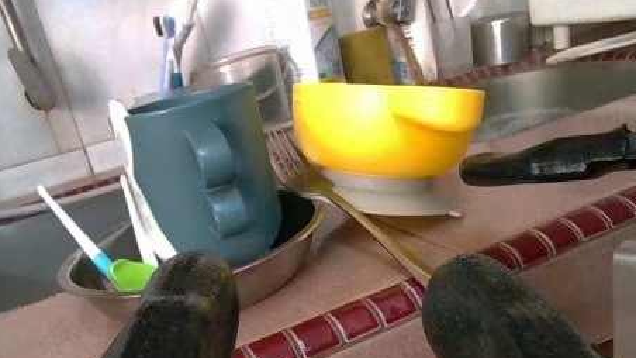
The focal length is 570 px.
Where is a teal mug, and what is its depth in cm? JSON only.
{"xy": [204, 175], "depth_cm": 25.5}
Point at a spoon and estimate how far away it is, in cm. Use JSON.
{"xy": [128, 276], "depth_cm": 29.9}
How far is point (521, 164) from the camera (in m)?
0.229
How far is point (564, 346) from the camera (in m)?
0.070
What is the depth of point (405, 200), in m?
0.303
